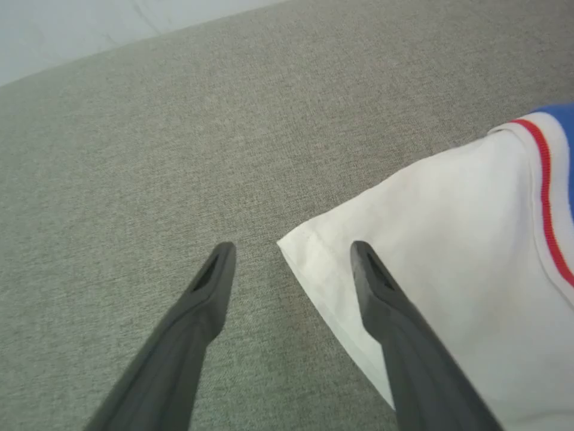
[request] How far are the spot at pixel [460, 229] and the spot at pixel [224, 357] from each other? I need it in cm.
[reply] 11.6 centimeters.
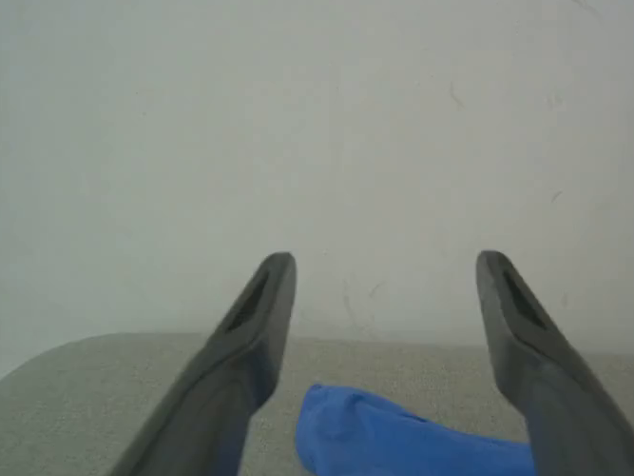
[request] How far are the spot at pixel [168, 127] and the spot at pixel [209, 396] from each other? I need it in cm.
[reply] 52.5 centimeters.
